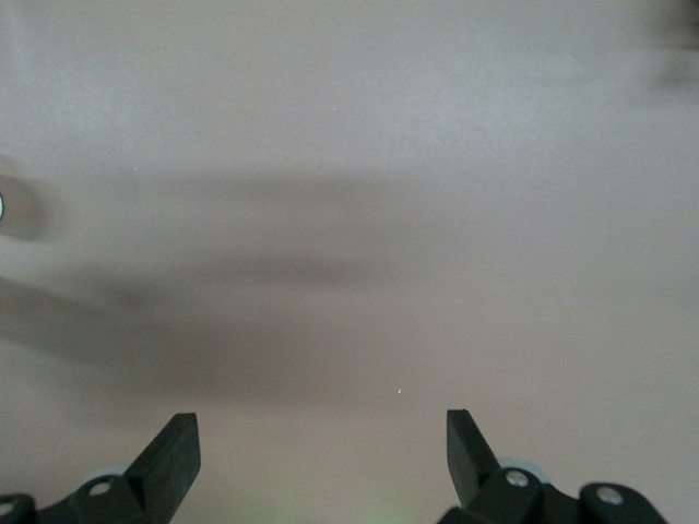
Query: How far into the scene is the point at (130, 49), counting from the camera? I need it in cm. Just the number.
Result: 47.9
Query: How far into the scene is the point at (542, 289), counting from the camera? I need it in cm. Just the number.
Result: 51.4
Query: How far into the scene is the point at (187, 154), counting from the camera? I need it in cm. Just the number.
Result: 50.7
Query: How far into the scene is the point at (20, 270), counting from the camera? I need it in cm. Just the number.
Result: 57.1
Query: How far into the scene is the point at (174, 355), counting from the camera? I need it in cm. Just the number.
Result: 58.6
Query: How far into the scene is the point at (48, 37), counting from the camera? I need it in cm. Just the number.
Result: 48.4
